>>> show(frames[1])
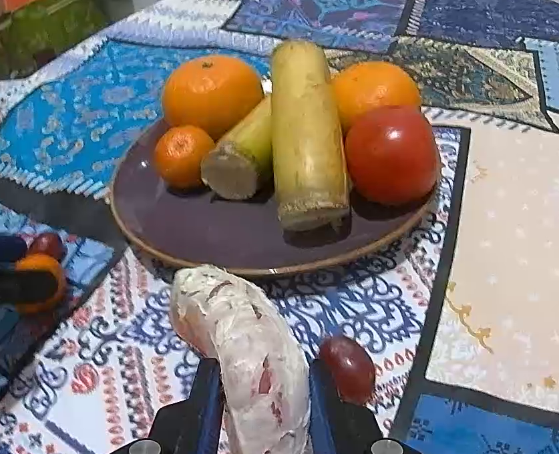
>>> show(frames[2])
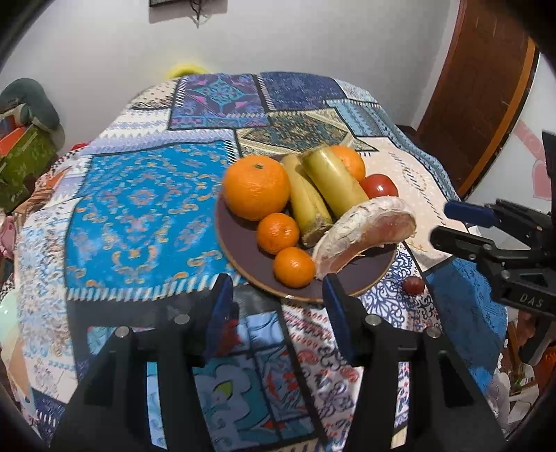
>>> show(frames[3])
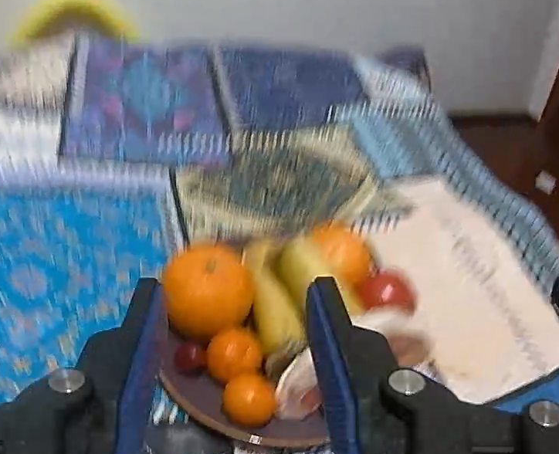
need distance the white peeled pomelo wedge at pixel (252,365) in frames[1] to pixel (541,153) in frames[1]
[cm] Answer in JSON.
{"value_cm": 25.9}

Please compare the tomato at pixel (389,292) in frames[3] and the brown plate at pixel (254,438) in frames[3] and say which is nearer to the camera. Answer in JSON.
{"value": "brown plate"}

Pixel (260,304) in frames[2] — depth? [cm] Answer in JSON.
{"value_cm": 17.3}

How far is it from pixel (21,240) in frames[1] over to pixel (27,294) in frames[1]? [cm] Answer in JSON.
{"value_cm": 5.7}

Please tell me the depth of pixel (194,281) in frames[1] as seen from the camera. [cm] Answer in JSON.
{"value_cm": 12.4}

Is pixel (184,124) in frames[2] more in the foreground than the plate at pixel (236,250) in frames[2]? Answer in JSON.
{"value": false}

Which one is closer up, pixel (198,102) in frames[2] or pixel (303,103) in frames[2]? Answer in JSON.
{"value": "pixel (198,102) in frames[2]"}

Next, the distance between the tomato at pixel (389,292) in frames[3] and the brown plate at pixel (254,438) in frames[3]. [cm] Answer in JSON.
{"value_cm": 14.0}

